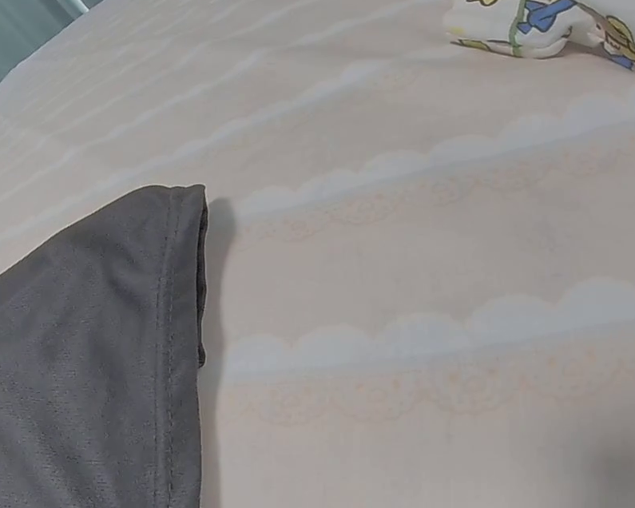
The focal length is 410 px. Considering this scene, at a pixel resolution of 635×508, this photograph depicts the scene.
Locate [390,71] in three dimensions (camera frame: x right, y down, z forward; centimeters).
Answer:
(4.2, -9.5, 22.5)

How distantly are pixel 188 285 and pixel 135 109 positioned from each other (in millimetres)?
244

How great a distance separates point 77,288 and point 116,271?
26mm

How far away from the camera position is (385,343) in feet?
0.448

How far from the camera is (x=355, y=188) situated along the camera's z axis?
18.3cm

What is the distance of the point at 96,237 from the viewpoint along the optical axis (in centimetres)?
19.2

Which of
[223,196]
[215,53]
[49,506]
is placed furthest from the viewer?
[215,53]

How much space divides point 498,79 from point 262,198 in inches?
4.83

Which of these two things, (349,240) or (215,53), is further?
(215,53)

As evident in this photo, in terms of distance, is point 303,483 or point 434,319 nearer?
point 303,483

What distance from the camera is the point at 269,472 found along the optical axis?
11.9 cm

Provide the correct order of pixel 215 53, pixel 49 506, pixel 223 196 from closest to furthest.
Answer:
pixel 49 506 < pixel 223 196 < pixel 215 53

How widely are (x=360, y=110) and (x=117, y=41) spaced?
20.04 inches

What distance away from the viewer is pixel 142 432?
0.132 meters

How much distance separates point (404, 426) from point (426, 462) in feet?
0.041

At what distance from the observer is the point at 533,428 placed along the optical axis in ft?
0.353

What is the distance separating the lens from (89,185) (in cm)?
28.4

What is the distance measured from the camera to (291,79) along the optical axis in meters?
0.258

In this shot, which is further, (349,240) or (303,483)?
(349,240)

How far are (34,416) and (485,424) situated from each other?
0.573ft

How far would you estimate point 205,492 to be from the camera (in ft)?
0.389

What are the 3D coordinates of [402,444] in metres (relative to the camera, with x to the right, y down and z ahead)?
(0.027, 0.052, 0.115)

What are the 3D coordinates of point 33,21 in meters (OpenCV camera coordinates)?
(-1.013, -0.995, 1.318)
